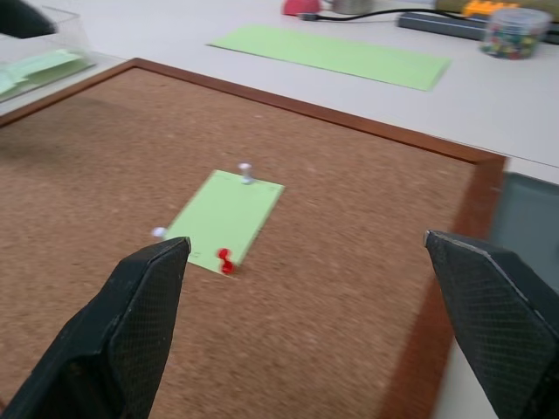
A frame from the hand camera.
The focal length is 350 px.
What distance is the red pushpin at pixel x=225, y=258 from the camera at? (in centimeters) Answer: I'd say 17.5 cm.
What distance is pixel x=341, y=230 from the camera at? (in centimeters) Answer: I'd say 19.8 cm.
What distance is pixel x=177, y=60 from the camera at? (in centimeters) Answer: I'd say 42.9 cm.
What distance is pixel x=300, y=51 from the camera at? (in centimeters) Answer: I'd say 43.6 cm.
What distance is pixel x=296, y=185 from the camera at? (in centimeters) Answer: I'd say 22.8 cm.
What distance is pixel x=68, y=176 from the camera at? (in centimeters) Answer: I'd say 24.4 cm.
